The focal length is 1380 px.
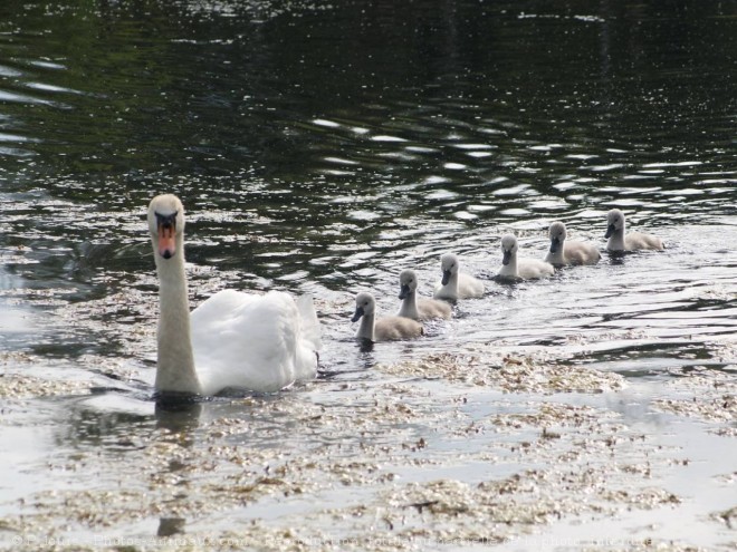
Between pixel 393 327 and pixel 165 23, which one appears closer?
pixel 393 327

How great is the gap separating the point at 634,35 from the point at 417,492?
2800 centimetres

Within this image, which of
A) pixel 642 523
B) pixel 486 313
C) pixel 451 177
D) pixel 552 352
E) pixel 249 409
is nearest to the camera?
pixel 642 523

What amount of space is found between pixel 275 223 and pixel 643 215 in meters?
4.46

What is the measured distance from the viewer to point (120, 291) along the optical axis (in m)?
12.6

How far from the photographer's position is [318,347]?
11.0m

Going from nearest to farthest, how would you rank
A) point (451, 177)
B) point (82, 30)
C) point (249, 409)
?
point (249, 409) → point (451, 177) → point (82, 30)

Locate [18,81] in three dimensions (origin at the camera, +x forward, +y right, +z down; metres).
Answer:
(24.75, -6.28, -3.49)

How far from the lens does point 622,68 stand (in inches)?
1116

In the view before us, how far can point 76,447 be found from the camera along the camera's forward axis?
27.1 feet

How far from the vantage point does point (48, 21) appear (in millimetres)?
34094

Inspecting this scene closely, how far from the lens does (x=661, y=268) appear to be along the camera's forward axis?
14.3m

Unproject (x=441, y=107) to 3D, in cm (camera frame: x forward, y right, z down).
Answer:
(2373, 126, -290)

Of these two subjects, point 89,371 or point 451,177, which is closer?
point 89,371

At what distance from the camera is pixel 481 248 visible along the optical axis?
15.0 m

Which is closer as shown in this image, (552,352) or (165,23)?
(552,352)

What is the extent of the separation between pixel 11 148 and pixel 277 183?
415 centimetres

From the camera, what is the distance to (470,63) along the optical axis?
29.3m

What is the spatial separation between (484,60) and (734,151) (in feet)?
34.4

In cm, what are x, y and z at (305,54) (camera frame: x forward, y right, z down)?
(2989, -137, -481)

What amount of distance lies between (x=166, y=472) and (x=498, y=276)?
6.85 m

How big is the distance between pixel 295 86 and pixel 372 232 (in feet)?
35.6

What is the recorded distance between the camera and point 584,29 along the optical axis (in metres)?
34.9
